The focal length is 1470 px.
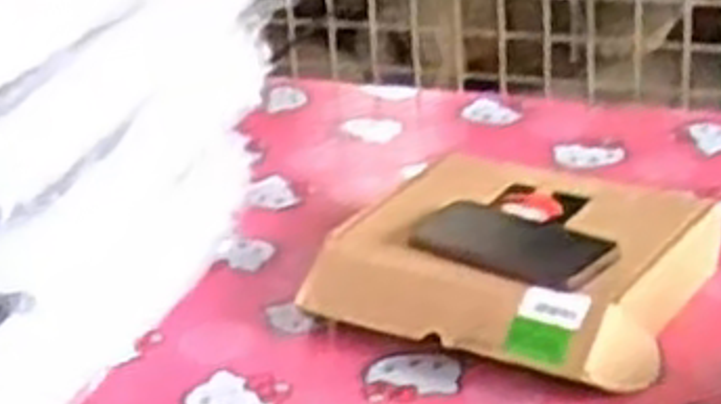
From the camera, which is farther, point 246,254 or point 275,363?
point 246,254

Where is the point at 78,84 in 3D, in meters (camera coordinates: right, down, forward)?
(-0.212, -0.088, 1.114)

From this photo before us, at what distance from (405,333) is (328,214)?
349 millimetres

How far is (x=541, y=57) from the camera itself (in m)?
1.842

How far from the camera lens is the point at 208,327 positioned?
131.4 centimetres

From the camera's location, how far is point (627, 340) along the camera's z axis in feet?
3.762

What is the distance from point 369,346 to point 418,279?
7.4 centimetres

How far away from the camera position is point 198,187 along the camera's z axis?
1.362 metres

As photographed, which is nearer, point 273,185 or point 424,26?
point 273,185

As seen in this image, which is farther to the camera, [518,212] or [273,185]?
[273,185]

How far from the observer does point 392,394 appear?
1175 millimetres

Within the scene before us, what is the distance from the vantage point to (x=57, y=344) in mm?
1162

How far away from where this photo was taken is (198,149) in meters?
1.331

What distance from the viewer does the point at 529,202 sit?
1315 millimetres

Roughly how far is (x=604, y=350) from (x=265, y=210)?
51.6 cm

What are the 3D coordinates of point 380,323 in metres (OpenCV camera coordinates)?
(0.017, 0.101, 1.215)

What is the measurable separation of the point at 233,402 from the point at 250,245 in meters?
0.271

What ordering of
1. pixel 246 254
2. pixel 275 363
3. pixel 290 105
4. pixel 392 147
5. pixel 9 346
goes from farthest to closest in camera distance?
pixel 290 105, pixel 392 147, pixel 246 254, pixel 275 363, pixel 9 346

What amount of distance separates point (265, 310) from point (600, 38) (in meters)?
0.680

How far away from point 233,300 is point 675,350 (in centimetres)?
41.3

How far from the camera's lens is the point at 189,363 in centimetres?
126.4

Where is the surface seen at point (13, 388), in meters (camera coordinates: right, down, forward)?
(-0.266, 0.143, 1.130)

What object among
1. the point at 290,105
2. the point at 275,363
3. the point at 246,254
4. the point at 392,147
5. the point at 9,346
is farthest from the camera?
the point at 290,105
